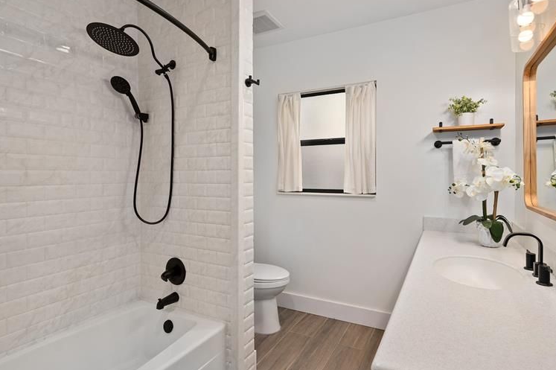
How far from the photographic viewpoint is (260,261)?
3022mm

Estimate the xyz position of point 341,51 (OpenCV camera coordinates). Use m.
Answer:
(0.57, -1.18, 2.56)

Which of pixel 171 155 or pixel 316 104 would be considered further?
pixel 316 104

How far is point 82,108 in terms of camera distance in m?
1.88

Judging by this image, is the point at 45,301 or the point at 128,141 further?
the point at 128,141

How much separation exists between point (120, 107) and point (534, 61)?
2.53m

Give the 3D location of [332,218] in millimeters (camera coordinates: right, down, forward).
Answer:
(492, 293, 2624)

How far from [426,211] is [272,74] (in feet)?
6.23

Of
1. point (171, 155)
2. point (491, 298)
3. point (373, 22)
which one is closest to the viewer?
point (491, 298)

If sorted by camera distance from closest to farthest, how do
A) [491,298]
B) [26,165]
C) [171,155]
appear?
1. [491,298]
2. [26,165]
3. [171,155]

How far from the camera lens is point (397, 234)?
2.35 m

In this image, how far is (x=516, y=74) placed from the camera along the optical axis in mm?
1938

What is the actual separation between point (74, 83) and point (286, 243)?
2.02m

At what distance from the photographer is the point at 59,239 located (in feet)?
5.84

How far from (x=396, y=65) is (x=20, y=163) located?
2.55 metres

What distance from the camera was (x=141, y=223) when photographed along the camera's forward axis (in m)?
2.19

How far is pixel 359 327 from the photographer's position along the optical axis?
2.46 meters

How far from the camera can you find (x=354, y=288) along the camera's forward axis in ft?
8.32

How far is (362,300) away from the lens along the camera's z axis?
2.51m

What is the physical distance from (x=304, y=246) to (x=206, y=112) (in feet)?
4.99

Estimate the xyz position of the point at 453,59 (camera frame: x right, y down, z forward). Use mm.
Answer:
(1320, -936, 2126)

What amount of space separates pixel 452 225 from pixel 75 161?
2.55 metres

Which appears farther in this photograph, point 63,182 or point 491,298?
point 63,182
